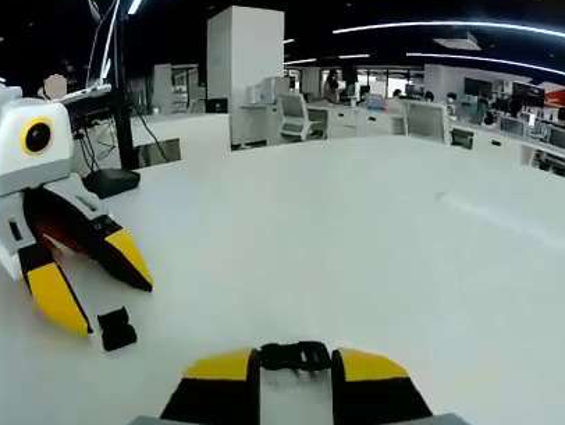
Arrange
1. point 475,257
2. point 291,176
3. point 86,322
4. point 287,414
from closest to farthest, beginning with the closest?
point 287,414
point 86,322
point 475,257
point 291,176

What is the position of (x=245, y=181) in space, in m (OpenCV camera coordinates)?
(-0.051, -0.043, 0.402)

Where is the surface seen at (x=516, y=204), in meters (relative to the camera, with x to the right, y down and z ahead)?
(0.330, -0.015, 0.314)

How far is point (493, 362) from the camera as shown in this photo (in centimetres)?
10.6

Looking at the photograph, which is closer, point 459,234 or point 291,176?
point 459,234

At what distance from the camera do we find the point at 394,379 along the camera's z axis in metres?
0.075

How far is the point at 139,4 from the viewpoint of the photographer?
9.901 feet

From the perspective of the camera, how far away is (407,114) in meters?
2.314

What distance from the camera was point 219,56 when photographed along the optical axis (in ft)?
13.043

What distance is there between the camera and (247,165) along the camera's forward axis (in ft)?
1.626

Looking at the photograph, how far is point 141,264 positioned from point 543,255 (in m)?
0.343

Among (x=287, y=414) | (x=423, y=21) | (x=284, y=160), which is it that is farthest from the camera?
(x=423, y=21)

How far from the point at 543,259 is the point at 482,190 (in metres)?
0.210

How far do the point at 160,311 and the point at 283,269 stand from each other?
89mm

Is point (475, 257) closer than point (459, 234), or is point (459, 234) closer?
point (475, 257)

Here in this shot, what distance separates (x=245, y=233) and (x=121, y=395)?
17.3 centimetres

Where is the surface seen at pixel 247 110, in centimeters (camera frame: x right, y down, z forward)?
(-53.3, -149.8, 410.1)

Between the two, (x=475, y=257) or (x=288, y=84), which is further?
(x=288, y=84)

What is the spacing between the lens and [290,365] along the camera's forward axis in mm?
121

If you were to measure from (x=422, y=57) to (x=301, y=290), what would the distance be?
555.7cm

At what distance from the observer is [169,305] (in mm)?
165

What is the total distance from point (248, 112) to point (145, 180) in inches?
155.55

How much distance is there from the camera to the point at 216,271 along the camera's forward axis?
201mm
